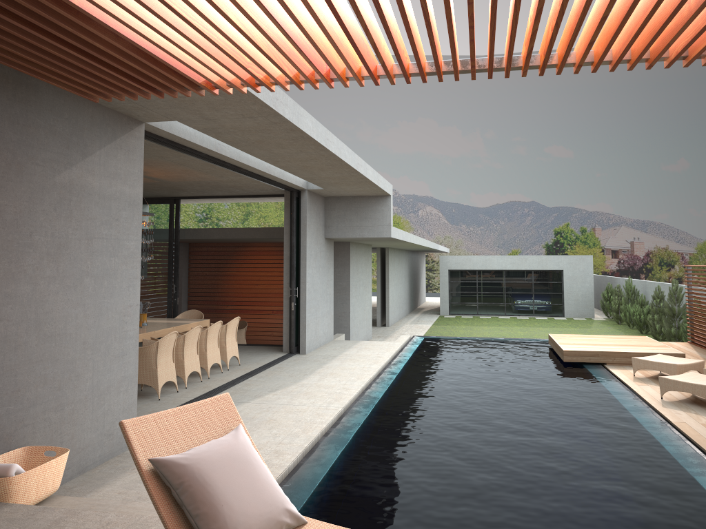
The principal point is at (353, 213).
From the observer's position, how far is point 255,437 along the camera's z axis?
6363 millimetres

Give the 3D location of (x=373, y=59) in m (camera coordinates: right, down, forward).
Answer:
(0.14, -1.03, 4.08)

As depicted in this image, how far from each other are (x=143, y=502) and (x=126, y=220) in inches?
102

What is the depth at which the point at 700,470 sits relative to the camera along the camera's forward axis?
5370 millimetres

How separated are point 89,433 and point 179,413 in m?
2.97

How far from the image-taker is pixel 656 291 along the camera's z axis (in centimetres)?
1913

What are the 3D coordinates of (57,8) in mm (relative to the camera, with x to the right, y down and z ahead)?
(-1457, -1011, 3006)

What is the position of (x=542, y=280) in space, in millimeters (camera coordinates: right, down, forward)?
(8611, 3064, 27720)

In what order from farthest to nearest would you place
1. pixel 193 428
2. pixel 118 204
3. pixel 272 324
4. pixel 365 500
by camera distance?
pixel 272 324 → pixel 118 204 → pixel 365 500 → pixel 193 428

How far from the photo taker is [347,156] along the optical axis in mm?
8999

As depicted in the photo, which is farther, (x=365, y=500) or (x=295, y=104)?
(x=295, y=104)

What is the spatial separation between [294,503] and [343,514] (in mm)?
424

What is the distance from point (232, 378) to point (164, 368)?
1.50m

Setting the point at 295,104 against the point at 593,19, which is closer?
the point at 593,19

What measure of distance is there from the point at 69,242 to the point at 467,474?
12.9 ft

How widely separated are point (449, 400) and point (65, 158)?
556 centimetres

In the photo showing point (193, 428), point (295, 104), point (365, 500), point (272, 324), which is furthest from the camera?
point (272, 324)

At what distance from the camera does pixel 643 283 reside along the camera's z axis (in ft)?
74.6

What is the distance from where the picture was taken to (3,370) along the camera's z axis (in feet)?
14.4

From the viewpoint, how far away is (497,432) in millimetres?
6549

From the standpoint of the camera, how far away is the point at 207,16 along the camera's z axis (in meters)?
3.12

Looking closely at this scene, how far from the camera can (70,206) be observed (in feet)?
16.9

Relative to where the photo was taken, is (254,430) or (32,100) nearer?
(32,100)
